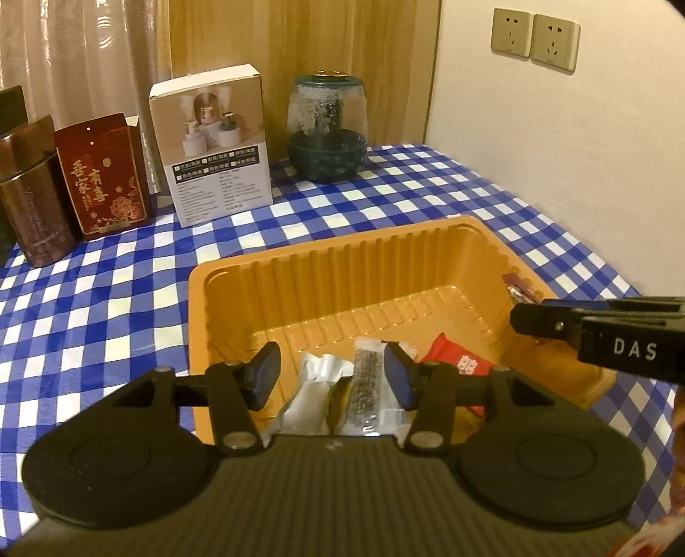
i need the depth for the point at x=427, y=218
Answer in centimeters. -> Somewhere near 42 centimeters.
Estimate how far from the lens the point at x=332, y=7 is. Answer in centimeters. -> Approximately 40 centimeters.
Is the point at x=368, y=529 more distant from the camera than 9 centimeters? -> No.
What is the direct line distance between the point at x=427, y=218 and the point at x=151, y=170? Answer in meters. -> Estimated: 0.42 meters.
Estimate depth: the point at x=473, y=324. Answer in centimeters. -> Its depth is about 28 centimeters.
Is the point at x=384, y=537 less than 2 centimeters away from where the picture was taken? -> No.
